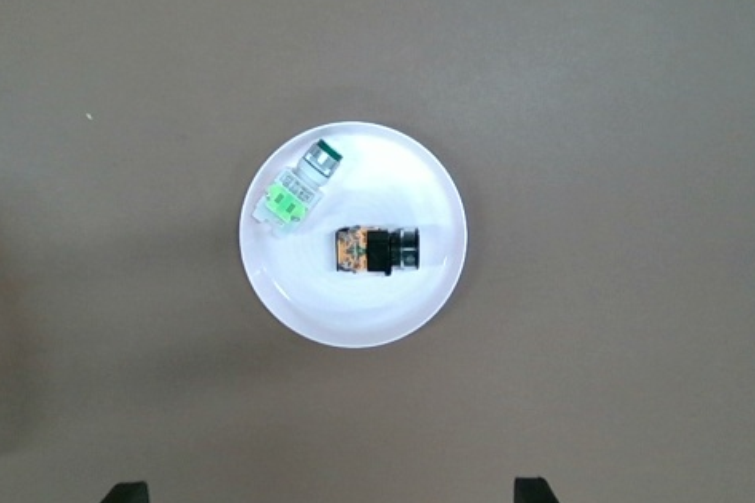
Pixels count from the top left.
In the picture from the camera on the wrist, what's the up/down difference between the plate at pixel (388, 184) and the gripper's direction line? Use mm. Digits only. Use signs: + is up.
=> +86
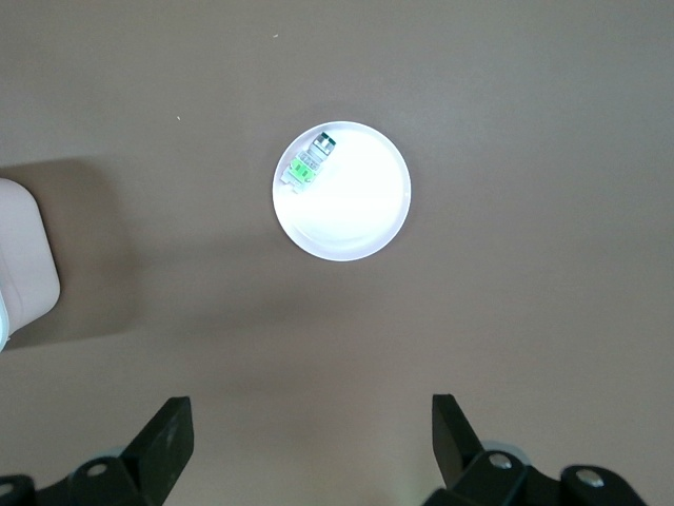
In the picture from the camera on the wrist, what's the up/down difference between the plate at pixel (350, 213) and the gripper's direction line? Use mm. Digits only. Positive means up.
=> +70
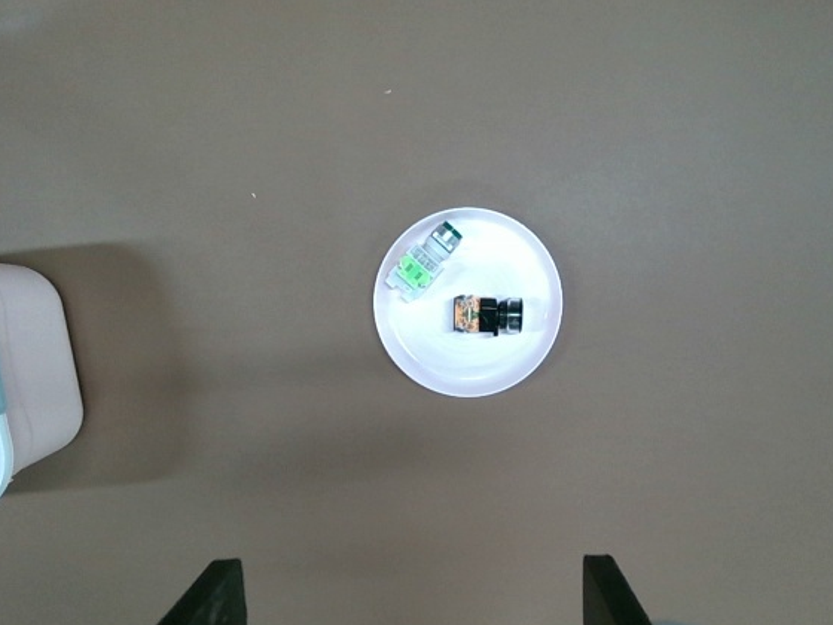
In the picture from the camera on the wrist, what's the up/down difference between the plate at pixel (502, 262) and the gripper's direction line? Use mm. Digits only. Positive means up.
=> +106
